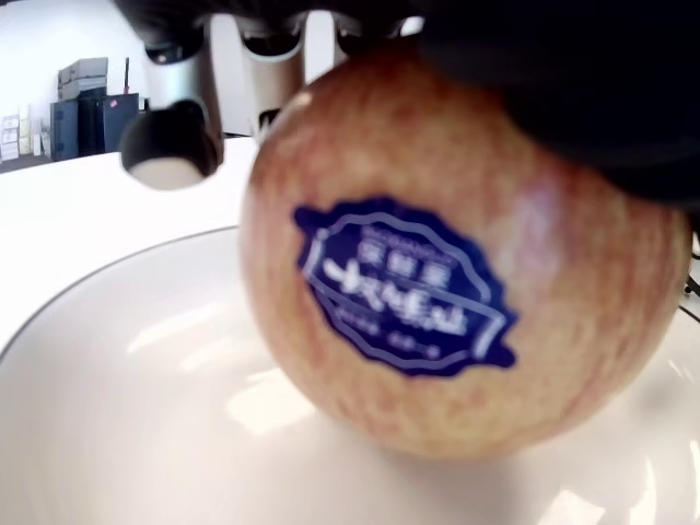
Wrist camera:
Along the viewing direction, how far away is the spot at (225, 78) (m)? 4.52
